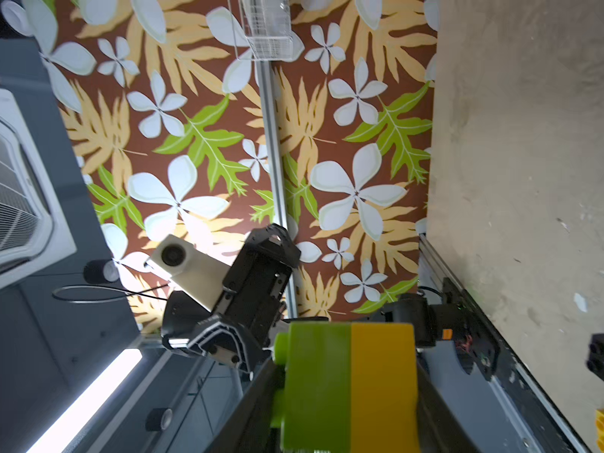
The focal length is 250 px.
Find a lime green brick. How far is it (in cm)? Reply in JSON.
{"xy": [311, 409], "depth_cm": 7.3}
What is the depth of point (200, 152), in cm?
67.1
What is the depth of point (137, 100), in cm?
62.8
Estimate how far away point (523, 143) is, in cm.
31.8
